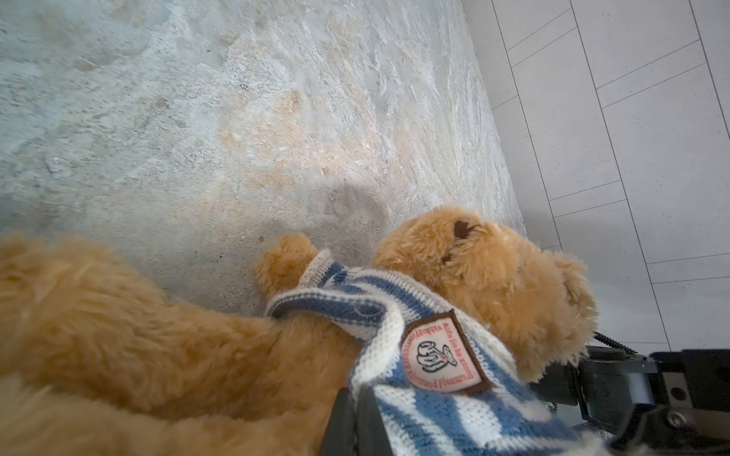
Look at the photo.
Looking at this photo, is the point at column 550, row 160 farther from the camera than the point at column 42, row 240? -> Yes.
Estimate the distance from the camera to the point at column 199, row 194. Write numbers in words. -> Seven inches.
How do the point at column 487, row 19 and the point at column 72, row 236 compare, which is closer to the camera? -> The point at column 72, row 236.
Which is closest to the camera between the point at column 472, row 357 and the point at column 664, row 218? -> The point at column 472, row 357.
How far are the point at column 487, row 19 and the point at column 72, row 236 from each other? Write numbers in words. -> Thirty-three inches.
